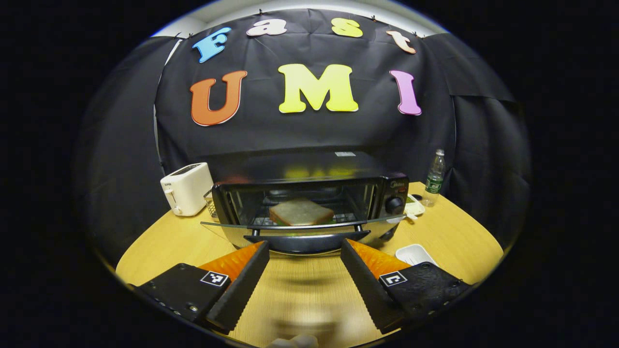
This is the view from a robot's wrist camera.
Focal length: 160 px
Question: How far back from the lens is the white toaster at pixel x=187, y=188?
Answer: The white toaster at pixel x=187, y=188 lies at roughly 14.6 inches from the camera.

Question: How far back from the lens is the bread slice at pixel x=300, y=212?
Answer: The bread slice at pixel x=300, y=212 lies at roughly 11.8 inches from the camera.

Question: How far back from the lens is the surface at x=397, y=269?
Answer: The surface at x=397, y=269 lies at roughly 2.9 inches from the camera.

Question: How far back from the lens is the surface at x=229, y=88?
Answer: The surface at x=229, y=88 lies at roughly 19.2 inches from the camera.

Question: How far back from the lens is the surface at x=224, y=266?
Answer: The surface at x=224, y=266 lies at roughly 3.3 inches from the camera.

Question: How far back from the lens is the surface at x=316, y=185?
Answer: The surface at x=316, y=185 lies at roughly 8.4 inches from the camera.

